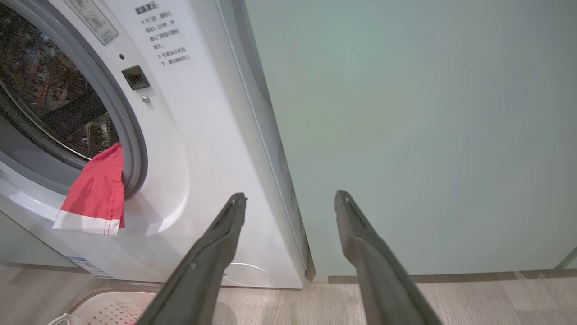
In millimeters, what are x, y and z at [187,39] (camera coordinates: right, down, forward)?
(-85, -104, 182)

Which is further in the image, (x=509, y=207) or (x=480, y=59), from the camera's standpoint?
(x=509, y=207)

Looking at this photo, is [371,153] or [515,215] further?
[515,215]

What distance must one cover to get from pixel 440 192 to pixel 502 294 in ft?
1.148

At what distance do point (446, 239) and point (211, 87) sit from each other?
0.373 m

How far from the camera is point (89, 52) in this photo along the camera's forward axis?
0.218 metres

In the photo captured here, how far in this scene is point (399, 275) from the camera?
64mm

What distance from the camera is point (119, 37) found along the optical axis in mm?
203

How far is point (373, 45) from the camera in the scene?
0.174m

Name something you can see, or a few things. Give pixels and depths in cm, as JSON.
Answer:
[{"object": "pale green cabinet", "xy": [405, 136], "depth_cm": 22.2}]

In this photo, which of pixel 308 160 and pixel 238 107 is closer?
pixel 238 107

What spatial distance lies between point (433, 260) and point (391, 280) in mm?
383

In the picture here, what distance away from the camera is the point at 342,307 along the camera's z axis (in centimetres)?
45.2

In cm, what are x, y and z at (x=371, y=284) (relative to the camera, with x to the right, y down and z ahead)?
(2.5, 3.6, 6.6)

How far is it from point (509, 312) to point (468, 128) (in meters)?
0.422

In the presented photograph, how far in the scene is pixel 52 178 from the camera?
1.216 ft

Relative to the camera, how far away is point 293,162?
0.258 meters

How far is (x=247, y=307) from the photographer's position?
0.489m
